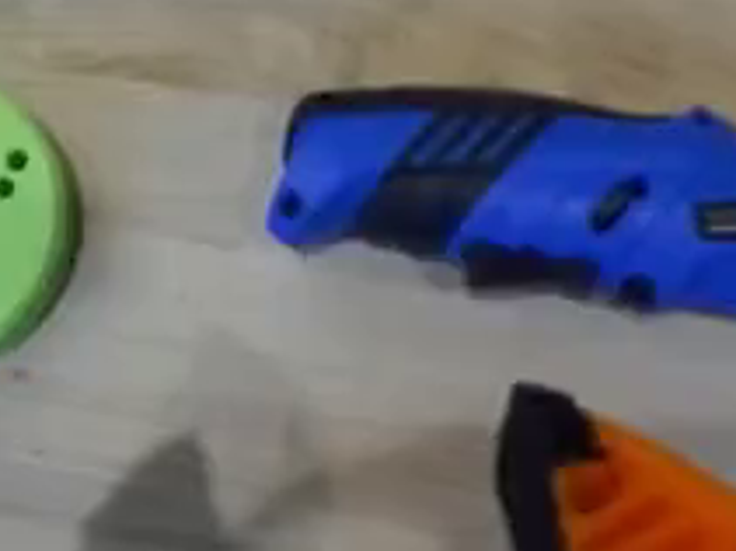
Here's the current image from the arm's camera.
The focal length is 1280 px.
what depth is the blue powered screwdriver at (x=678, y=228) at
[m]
Roughly 0.333 metres.
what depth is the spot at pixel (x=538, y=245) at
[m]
Roughly 0.341 metres.
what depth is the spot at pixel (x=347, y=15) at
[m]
Roughly 0.388 metres.
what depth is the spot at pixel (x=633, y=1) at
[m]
Roughly 0.391 metres.
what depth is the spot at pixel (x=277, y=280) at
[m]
Roughly 0.373 metres.
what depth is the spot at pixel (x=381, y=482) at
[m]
Roughly 0.364 metres.
